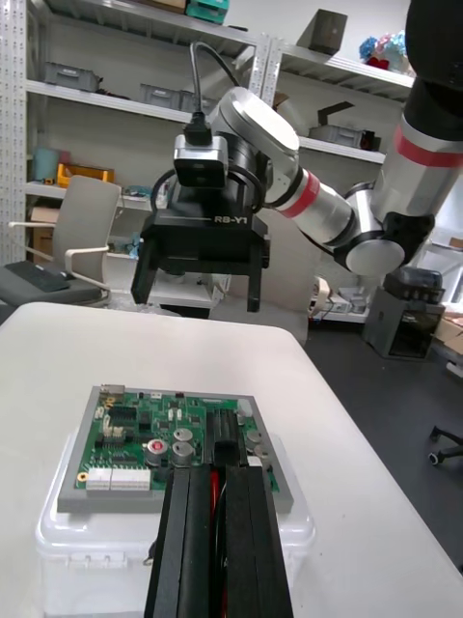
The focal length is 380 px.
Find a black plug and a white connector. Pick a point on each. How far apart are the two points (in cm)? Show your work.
Black plug: at (197, 131), depth: about 28.9 cm
White connector: at (120, 479), depth: about 31.0 cm
Offset across the image: about 28.4 cm
Depth offset = 31.0 - 28.9 = 2.1 cm
Distance = sqrt(offset across the image^2 + depth offset^2) = sqrt(28.4^2 + 2.1^2) = 28.5 cm
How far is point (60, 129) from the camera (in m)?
2.549
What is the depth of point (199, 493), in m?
0.098
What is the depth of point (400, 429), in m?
1.991
